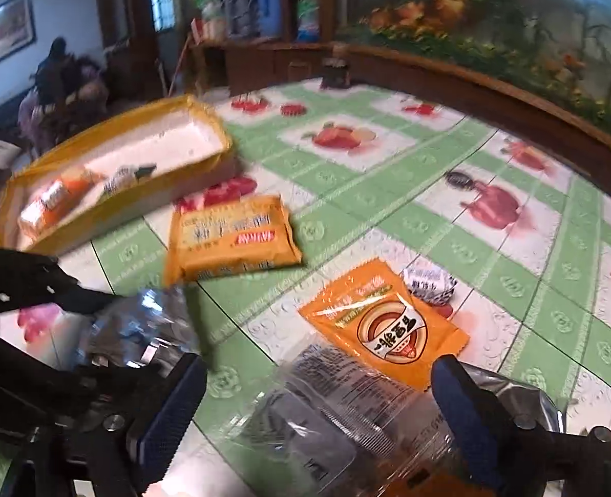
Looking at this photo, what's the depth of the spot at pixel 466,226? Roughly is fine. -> 255 mm
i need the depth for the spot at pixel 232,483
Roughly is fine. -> 122 mm
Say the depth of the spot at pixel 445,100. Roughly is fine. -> 1023 mm
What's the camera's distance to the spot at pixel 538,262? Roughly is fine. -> 222 mm
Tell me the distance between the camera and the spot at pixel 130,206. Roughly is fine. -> 264 mm
